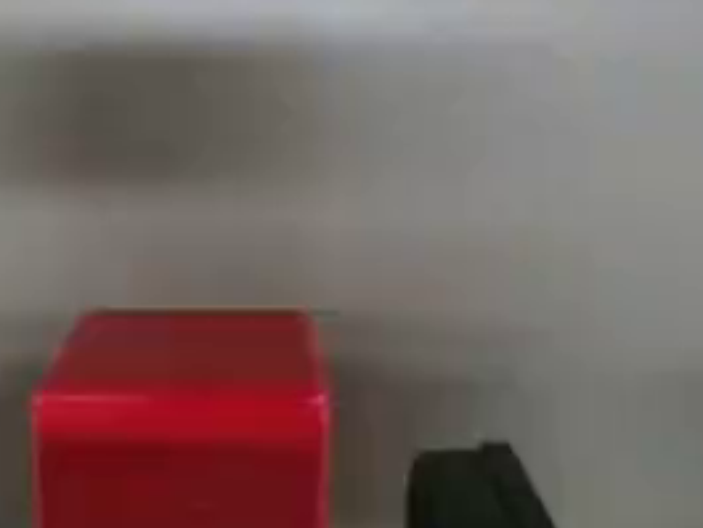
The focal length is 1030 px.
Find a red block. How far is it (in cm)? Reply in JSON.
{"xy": [179, 486], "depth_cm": 17.0}
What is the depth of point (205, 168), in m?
0.213
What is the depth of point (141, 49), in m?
0.211
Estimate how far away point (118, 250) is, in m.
0.214
